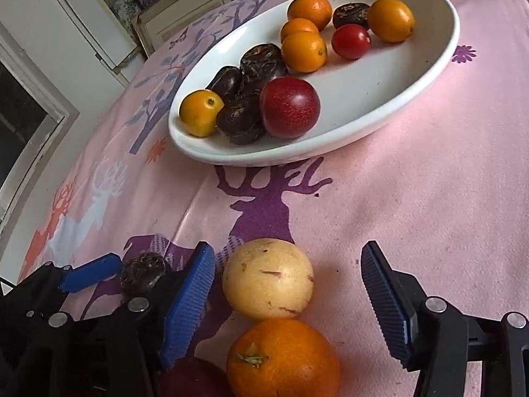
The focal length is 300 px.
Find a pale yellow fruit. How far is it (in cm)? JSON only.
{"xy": [269, 279], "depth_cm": 11.6}
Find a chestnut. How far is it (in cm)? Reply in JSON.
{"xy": [142, 271], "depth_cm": 16.0}
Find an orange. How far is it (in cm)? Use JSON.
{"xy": [281, 370], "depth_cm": 8.5}
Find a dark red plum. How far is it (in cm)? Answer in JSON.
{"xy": [195, 395], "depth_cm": 9.3}
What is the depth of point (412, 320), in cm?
6.9
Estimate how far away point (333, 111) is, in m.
0.194
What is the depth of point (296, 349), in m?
0.090
